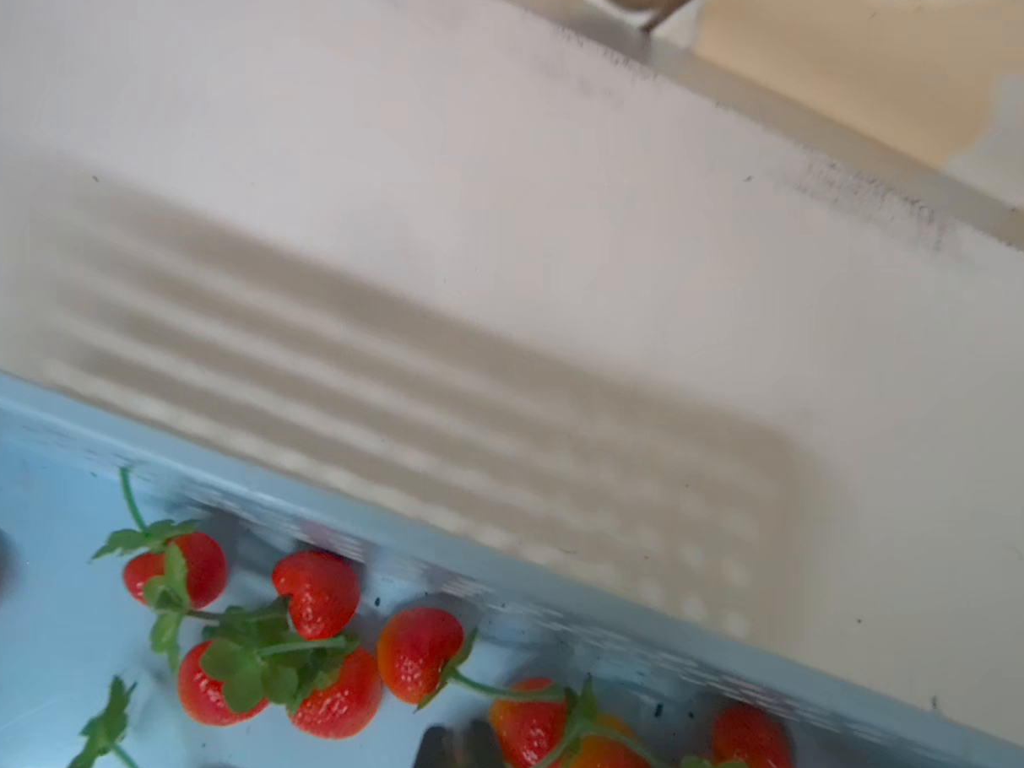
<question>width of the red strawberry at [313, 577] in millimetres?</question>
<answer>Approximately 20 mm.</answer>
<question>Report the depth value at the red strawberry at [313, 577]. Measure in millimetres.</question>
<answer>Its depth is about 163 mm.</answer>
